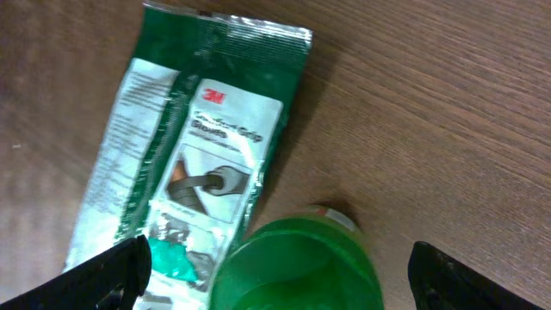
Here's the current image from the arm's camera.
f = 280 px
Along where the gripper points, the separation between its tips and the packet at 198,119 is 11 cm.
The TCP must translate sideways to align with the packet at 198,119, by 5 cm left.
